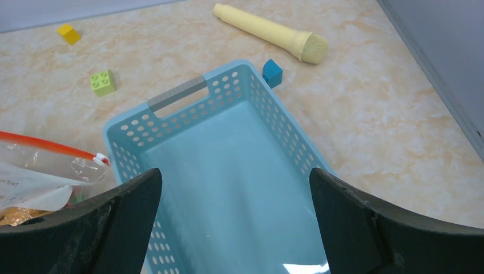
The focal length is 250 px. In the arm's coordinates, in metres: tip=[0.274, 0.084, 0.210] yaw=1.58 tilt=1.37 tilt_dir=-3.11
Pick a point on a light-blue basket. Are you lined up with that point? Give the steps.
Light-blue basket: pixel (230, 149)
Going straight down, the gripper lands at: (251, 226)
Gap right in the picture ~ -0.029 m
Gap up in the picture ~ 0.108 m
Picture right, in the arm's axes = (cos(yaw), sin(yaw)) = (cos(1.58), sin(1.58)) = (-0.009, 1.000)
Picture up, in the arm's axes = (-sin(yaw), cos(yaw)) = (-1.000, -0.009)
Move = gap right * picture right + gap up * picture up = -0.029 * (-0.009, 1.000) + 0.108 * (-1.000, -0.009) = (-0.108, -0.030) m
New position = tip + move = (0.274, 0.084) + (-0.108, -0.030) = (0.166, 0.054) m
Length of the move = sqrt((-0.108)**2 + (-0.030)**2) = 0.112 m
Lined up (within 0.02 m)? 0.112 >= 0.02, so no
